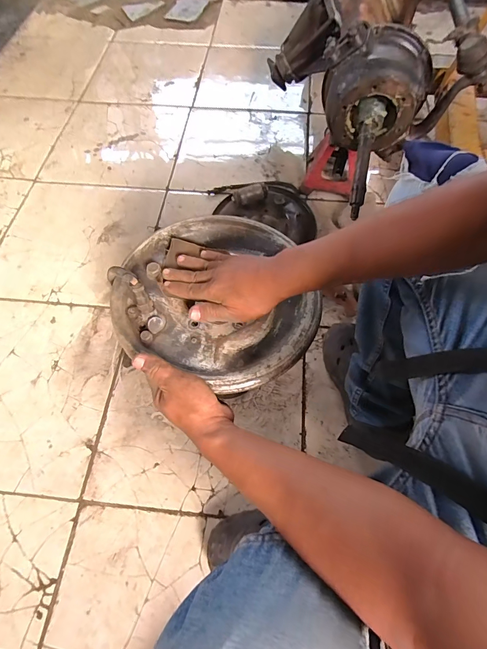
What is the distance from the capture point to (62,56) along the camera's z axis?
124.2cm

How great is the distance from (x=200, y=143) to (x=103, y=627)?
1167mm

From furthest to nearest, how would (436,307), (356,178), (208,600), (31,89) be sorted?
(31,89)
(356,178)
(436,307)
(208,600)

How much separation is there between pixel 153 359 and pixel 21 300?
0.611 metres

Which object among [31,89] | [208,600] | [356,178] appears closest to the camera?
[208,600]

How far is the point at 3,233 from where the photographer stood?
34.62 inches

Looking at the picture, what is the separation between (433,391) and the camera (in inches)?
14.52

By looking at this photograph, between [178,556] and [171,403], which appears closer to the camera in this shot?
[171,403]

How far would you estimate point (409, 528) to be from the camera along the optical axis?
0.781 ft

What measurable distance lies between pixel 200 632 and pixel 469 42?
80.8 centimetres

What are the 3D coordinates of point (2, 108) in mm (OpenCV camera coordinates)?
(-806, -723, 1107)

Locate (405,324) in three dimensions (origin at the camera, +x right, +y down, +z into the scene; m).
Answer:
(0.206, 0.000, 0.422)

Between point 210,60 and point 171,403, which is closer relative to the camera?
point 171,403

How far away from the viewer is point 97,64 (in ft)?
4.073

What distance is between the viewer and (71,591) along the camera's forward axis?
0.553 m

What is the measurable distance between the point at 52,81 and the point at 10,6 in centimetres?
59.3

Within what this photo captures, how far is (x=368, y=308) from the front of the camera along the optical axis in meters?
0.545

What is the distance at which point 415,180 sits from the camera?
1.380 ft

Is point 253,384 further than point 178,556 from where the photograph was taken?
No

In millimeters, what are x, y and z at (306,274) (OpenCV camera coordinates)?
(69, -54, 361)

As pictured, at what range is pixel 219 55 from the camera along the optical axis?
1.280 metres

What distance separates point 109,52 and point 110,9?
0.284 m

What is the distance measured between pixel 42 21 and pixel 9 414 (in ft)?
5.220
